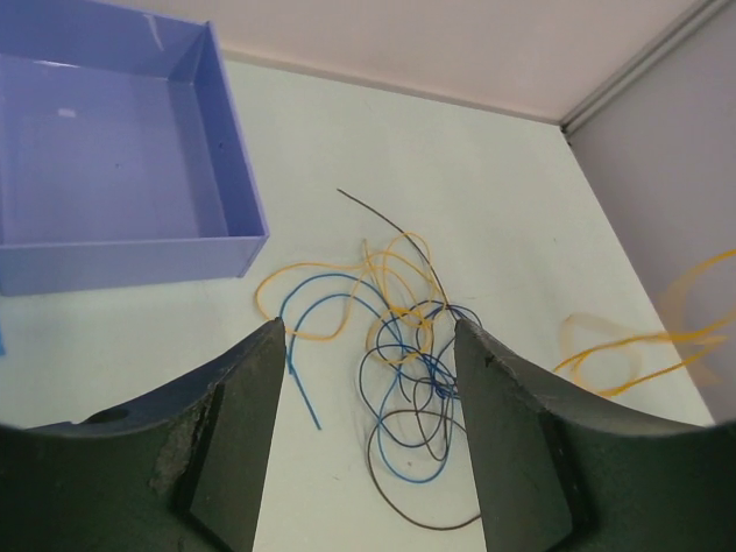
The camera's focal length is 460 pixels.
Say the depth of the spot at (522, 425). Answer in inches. 3.3
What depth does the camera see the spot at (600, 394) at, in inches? 21.8
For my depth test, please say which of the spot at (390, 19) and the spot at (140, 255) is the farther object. spot at (390, 19)
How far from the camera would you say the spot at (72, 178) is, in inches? 14.1
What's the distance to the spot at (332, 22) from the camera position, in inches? 21.1
